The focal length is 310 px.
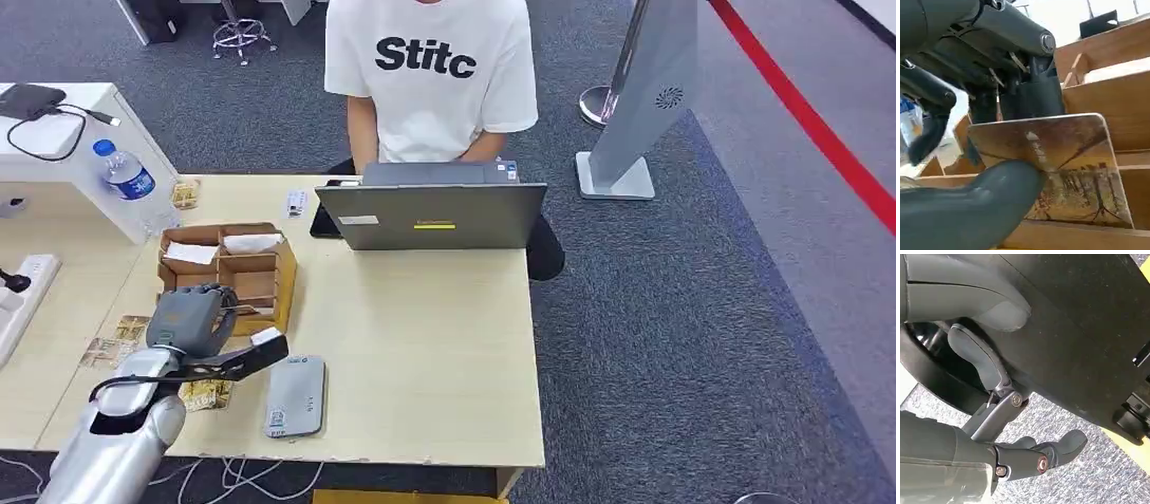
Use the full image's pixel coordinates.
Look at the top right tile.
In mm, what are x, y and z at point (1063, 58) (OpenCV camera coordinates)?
(33, -57, 266)

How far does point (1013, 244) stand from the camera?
14.7 cm

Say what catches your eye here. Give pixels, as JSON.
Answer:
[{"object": "card", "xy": [1061, 167]}]

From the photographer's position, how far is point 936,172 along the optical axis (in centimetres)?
24.7

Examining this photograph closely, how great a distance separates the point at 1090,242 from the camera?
4.68 inches

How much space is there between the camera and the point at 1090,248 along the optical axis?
12.0cm

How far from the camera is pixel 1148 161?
0.641ft

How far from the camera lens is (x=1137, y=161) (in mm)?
199

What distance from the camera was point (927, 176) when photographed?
240mm

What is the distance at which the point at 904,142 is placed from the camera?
914 millimetres
